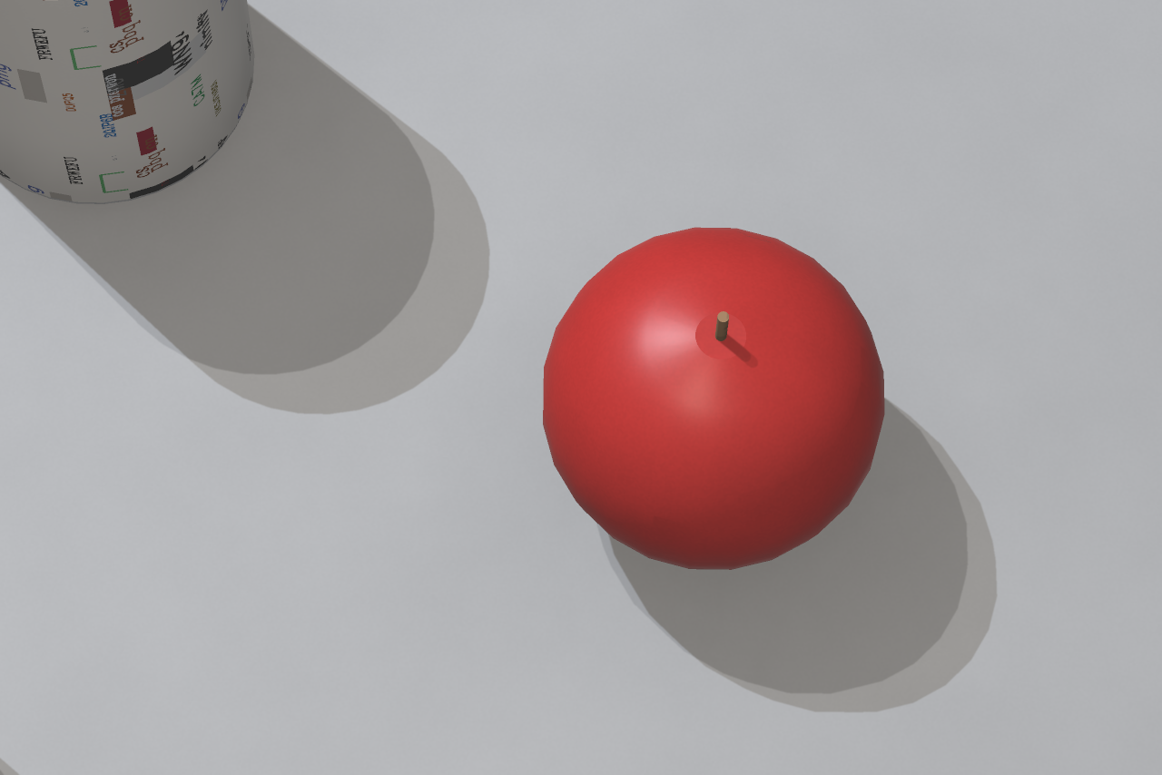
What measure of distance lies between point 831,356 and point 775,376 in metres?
0.01

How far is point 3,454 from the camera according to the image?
873 mm

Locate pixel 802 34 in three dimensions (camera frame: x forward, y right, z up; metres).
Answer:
(0.918, 0.054, 0.086)

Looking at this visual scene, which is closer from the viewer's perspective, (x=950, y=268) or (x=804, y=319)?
(x=804, y=319)

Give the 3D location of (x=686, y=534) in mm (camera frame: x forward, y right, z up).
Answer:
(820, 23, -32)

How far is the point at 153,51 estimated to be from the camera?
83.4 cm

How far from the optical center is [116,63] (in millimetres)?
831

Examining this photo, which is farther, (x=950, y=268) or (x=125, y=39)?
(x=950, y=268)

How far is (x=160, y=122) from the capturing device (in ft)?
2.84

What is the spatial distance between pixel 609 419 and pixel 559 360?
2.2cm

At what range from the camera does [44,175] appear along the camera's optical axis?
2.892 feet

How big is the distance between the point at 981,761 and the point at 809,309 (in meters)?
0.11

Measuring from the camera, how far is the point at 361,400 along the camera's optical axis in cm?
87.9

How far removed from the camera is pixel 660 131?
35.73 inches

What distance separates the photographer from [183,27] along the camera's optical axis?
83.5cm

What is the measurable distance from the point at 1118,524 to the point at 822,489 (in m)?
0.09

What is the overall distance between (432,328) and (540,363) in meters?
0.03

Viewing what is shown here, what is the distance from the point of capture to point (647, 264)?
0.82 m

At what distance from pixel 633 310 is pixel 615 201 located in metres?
0.09

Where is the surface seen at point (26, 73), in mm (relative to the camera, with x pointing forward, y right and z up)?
(833, -122, 69)
